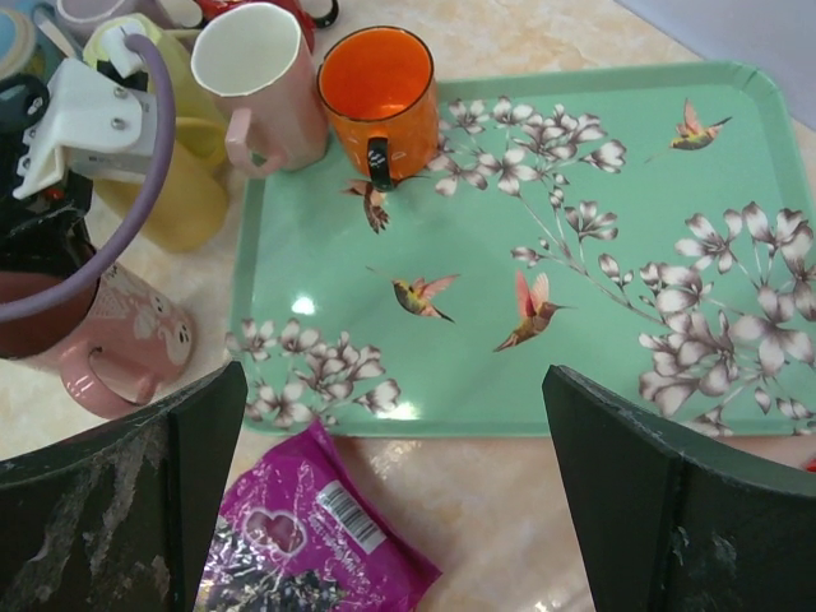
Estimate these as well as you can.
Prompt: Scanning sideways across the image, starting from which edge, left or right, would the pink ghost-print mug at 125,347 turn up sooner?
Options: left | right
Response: left

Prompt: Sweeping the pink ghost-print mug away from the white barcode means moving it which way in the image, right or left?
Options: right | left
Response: left

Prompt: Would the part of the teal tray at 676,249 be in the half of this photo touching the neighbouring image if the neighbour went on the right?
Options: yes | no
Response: yes

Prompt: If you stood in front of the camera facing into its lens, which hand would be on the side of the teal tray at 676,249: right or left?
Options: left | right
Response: left

